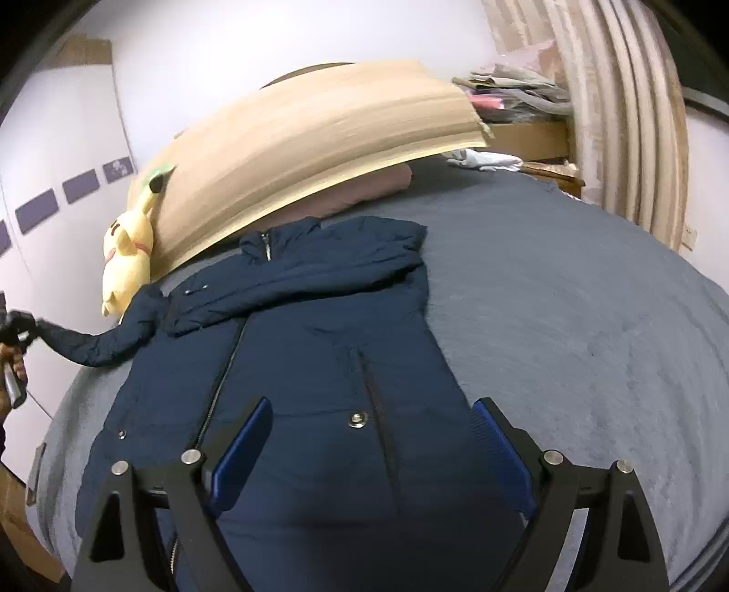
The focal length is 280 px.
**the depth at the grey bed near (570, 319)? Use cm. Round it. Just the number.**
24

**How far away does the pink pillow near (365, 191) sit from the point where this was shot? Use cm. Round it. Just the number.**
67

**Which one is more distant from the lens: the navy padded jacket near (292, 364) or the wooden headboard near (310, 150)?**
wooden headboard

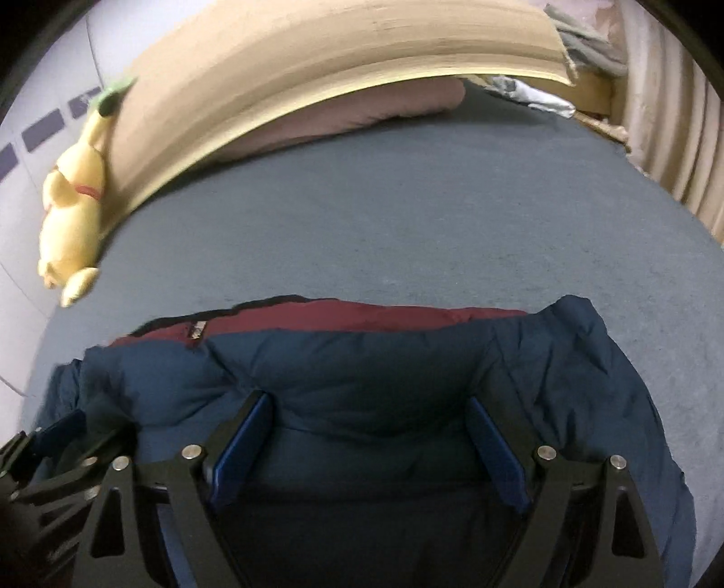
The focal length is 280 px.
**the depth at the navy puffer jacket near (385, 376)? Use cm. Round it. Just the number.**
11

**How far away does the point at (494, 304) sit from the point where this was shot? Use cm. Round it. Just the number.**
16

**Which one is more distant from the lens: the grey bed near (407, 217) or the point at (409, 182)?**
point at (409, 182)

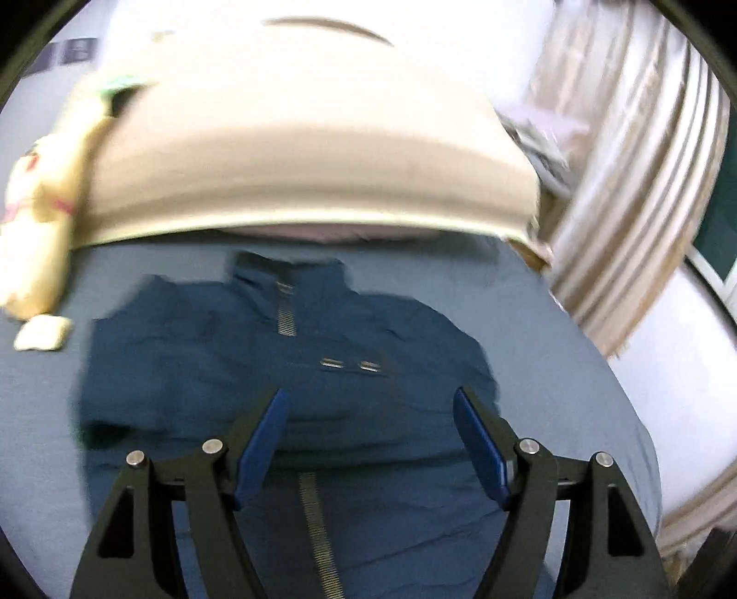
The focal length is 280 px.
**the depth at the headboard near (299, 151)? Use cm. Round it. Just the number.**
37

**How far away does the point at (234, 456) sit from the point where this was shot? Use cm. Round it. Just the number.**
7

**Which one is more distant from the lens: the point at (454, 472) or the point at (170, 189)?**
point at (170, 189)

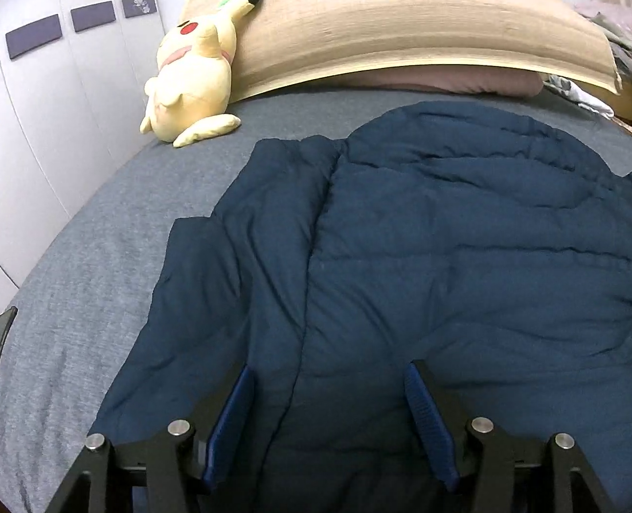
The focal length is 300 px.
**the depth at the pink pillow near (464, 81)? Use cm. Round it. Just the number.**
54

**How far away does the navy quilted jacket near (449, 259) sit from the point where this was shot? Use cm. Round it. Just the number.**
15

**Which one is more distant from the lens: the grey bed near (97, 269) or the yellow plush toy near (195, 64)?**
yellow plush toy

